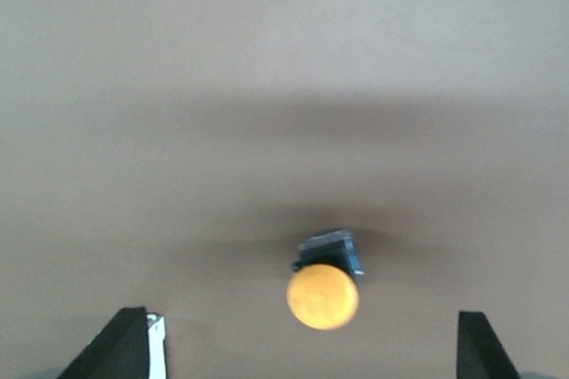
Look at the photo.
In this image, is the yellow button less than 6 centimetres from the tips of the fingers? no
